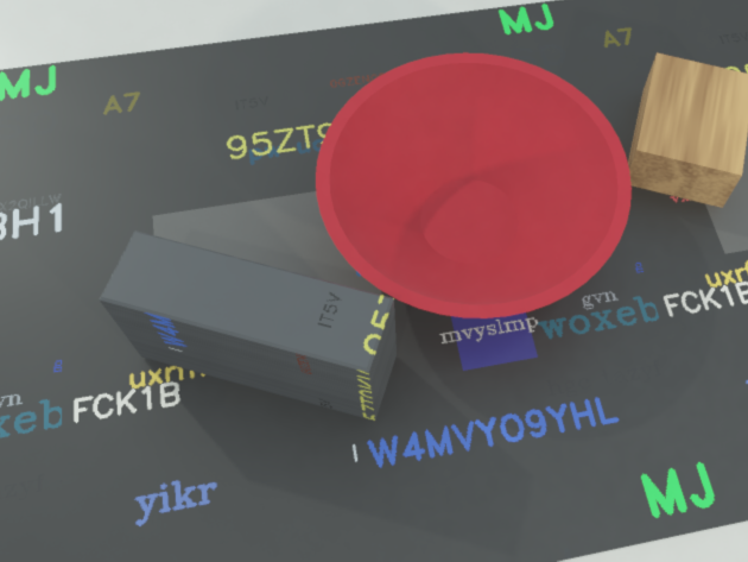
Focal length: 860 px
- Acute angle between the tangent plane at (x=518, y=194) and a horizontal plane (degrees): 39
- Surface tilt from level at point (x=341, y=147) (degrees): 55
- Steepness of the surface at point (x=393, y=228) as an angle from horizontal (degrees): 41
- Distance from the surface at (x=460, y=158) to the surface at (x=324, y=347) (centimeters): 10.0
